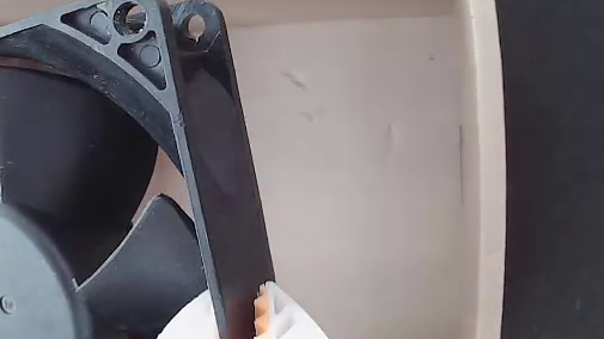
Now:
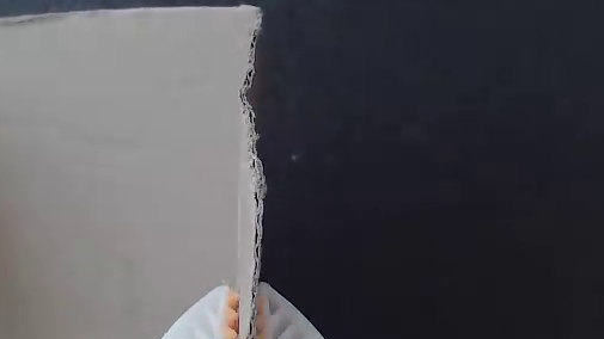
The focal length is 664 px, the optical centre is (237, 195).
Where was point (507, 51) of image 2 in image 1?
out of view
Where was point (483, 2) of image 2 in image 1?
out of view
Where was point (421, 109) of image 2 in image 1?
out of view
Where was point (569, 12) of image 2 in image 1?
out of view
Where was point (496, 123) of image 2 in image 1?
out of view
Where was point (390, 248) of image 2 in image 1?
out of view
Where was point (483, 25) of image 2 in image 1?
out of view
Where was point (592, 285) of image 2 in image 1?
out of view
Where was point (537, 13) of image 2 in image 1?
out of view
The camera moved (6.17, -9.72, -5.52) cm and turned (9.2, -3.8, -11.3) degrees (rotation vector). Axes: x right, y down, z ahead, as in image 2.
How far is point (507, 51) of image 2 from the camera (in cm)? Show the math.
Same point in image 1: out of view, so can't triangulate
Estimated depth ≈ 25.9 cm
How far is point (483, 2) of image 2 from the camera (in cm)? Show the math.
Same point in image 1: out of view, so can't triangulate
Estimated depth ≈ 26.6 cm
